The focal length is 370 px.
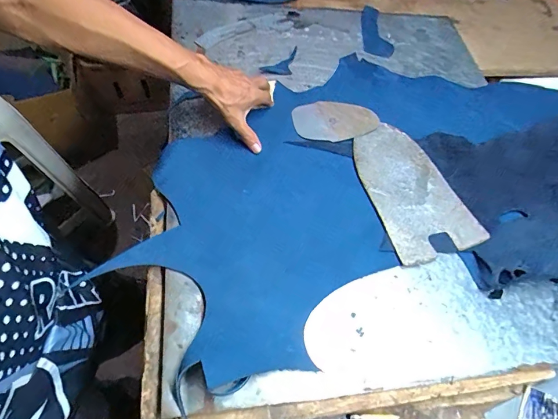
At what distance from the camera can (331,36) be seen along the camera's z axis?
76.7cm

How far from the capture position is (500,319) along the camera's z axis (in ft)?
1.651

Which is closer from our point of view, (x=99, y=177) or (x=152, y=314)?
(x=152, y=314)

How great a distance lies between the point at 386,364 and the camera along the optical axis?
0.446 m

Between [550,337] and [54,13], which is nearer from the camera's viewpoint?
[54,13]

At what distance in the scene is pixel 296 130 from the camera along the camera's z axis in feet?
2.054

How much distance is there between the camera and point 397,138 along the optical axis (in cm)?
63.7

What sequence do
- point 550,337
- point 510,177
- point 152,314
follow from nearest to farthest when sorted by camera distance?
point 152,314, point 550,337, point 510,177

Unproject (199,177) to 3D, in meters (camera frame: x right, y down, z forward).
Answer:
(-0.117, -0.047, 0.553)

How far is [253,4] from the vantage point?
2.550 feet

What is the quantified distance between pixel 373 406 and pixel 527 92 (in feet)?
2.210

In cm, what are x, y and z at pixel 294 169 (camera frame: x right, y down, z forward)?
(2.4, -6.2, 58.0)

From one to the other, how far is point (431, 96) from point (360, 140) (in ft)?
0.850

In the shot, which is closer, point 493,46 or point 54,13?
point 54,13

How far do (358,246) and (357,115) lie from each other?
0.253 metres

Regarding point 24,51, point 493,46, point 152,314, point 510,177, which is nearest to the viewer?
point 152,314

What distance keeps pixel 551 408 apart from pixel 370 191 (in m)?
0.357

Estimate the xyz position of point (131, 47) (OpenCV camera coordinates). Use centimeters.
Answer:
(-17.0, -18.6, 43.2)

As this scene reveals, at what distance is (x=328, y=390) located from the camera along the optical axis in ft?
1.372

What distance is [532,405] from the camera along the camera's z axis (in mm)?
466

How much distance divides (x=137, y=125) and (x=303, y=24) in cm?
119.9

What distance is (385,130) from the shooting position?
0.641 m

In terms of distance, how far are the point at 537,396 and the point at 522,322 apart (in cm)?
9.0
